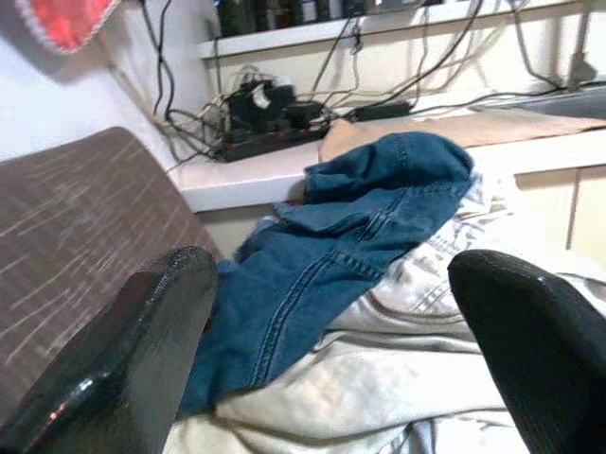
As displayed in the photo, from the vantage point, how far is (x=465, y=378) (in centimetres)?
24.0

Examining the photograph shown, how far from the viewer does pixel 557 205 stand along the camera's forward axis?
1.556 feet

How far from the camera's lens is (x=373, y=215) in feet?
1.01

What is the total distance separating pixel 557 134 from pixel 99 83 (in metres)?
0.56

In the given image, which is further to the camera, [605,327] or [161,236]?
[161,236]

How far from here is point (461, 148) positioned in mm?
375

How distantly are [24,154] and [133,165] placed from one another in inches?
3.95

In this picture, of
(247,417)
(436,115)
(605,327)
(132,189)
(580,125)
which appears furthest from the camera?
(436,115)

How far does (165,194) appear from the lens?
1.444 ft

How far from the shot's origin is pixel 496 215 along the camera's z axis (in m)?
0.32

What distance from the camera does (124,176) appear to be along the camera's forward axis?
0.39 m

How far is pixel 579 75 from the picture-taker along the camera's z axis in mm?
769

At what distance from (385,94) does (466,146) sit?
41.4 centimetres

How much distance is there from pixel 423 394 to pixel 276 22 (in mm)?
823

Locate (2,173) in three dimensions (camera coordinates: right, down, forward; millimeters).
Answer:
(-218, -39, 274)

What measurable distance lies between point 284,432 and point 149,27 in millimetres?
596

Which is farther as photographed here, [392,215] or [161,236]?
[161,236]

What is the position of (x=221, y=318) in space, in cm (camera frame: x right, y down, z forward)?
(-6.2, 6.7, 28.5)

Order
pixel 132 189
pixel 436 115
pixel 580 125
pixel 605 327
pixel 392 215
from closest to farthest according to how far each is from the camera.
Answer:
1. pixel 605 327
2. pixel 392 215
3. pixel 132 189
4. pixel 580 125
5. pixel 436 115

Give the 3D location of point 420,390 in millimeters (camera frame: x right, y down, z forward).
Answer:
(73, 102, 238)

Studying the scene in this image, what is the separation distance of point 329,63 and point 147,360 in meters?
0.87

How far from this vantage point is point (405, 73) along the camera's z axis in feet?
2.73

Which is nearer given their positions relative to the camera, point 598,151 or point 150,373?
point 150,373
